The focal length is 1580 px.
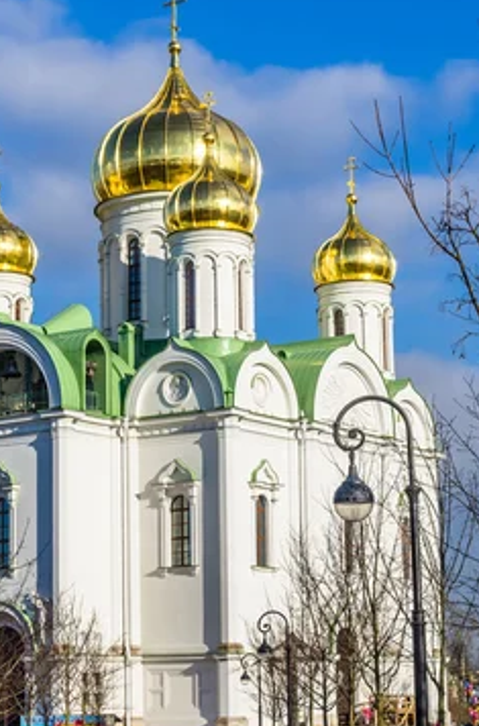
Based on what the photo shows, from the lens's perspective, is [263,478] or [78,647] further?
[263,478]

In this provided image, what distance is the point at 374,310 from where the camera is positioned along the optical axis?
64.6 m

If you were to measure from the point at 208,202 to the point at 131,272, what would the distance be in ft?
20.4

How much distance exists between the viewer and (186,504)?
2087 inches

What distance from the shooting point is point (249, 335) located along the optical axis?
186 feet

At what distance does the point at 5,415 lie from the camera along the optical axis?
54.1 meters

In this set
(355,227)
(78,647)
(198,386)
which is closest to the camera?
(78,647)

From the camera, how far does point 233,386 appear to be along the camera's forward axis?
52.9 metres

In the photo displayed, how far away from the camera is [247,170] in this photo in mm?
60265

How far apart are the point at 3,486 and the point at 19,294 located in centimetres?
988

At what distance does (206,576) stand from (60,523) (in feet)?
17.0

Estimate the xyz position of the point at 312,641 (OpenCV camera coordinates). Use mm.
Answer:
(1664, 6295, 35560)

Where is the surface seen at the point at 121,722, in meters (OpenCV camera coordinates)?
(-3.88, 11.82, 51.37)

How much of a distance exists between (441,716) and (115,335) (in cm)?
4091

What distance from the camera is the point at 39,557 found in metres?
51.8

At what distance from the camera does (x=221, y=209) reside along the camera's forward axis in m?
55.5

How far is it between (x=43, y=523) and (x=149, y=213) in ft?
44.8

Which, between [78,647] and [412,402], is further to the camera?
[412,402]

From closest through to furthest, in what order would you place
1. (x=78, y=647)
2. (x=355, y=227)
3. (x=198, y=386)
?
1. (x=78, y=647)
2. (x=198, y=386)
3. (x=355, y=227)

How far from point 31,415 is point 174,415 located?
4.83 metres

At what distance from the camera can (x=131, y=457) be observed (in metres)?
54.2

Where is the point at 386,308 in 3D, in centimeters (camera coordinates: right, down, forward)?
(601, -221, 6510)

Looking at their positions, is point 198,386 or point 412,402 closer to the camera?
point 198,386
